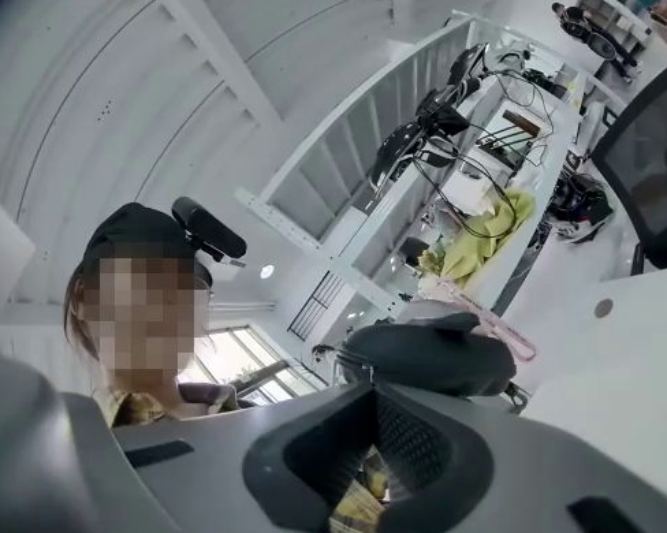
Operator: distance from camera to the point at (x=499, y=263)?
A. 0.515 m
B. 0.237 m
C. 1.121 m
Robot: A. 0.515 m
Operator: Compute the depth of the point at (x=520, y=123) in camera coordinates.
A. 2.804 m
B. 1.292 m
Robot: A. 2.804 m
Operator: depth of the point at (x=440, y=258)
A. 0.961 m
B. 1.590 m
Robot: A. 0.961 m
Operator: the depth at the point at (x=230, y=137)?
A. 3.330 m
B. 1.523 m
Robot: B. 1.523 m
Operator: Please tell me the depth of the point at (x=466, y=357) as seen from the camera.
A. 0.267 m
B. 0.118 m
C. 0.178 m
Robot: B. 0.118 m
